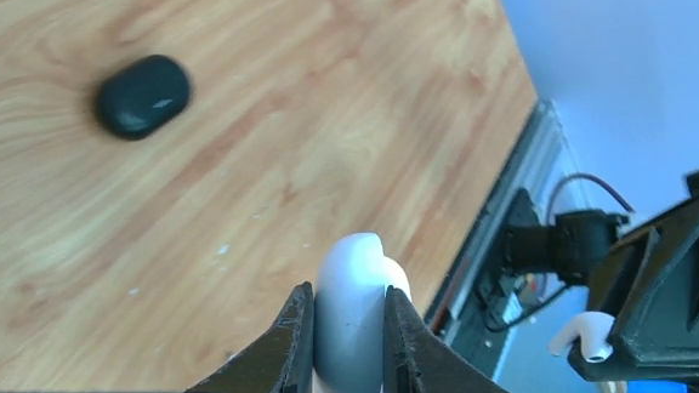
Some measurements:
Can you measure the earbud at pixel (359, 271) to the glossy black pill-shaped case at pixel (145, 95)?
Answer: Best guess: 22.9 cm.
open gripper how much for the glossy black pill-shaped case at pixel (145, 95)?
Answer: My estimate is 3.9 cm.
What's the camera depth reading for the glossy black pill-shaped case at pixel (145, 95)?
Answer: The glossy black pill-shaped case at pixel (145, 95) sits about 30.9 cm away.
